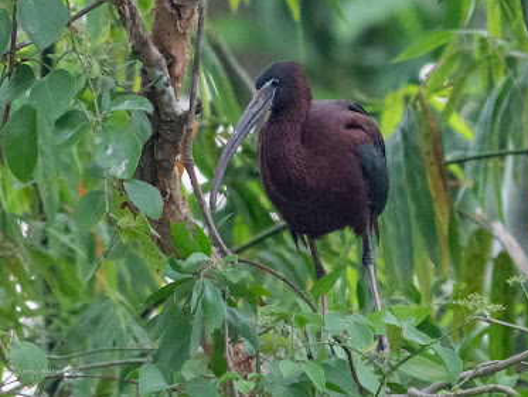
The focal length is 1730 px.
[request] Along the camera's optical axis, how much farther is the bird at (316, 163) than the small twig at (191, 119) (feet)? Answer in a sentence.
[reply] The bird at (316, 163) is more remote from the camera than the small twig at (191, 119) by 1 foot.
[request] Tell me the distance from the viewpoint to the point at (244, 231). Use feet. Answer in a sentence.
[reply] The camera sees the point at (244, 231) at a depth of 8 feet.
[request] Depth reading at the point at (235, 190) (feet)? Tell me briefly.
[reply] The point at (235, 190) is at a depth of 7 feet.
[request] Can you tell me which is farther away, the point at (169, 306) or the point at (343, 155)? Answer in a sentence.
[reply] Comparing the point at (343, 155) and the point at (169, 306), the more distant object is the point at (343, 155).
